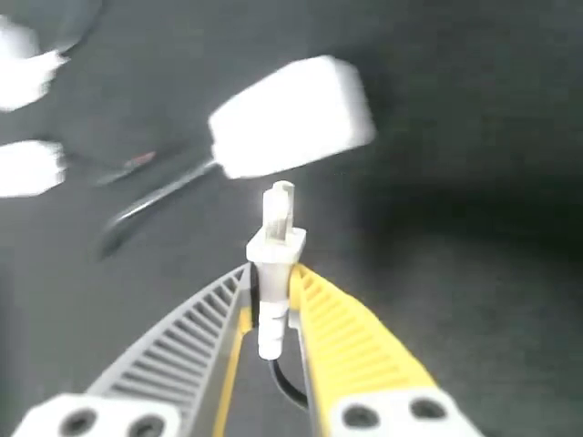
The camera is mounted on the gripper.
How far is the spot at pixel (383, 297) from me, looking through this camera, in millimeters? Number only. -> 153
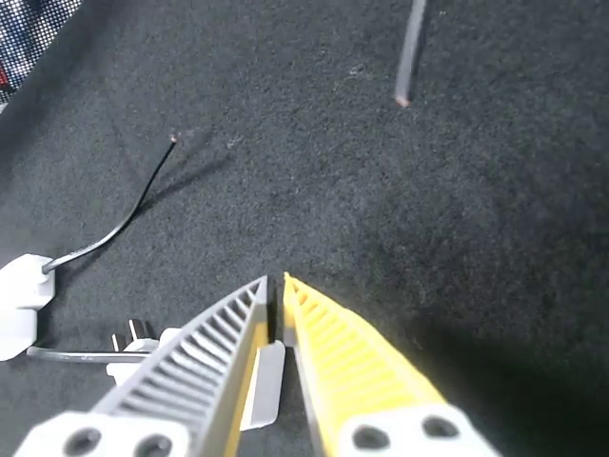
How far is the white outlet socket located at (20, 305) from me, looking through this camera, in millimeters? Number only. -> 252
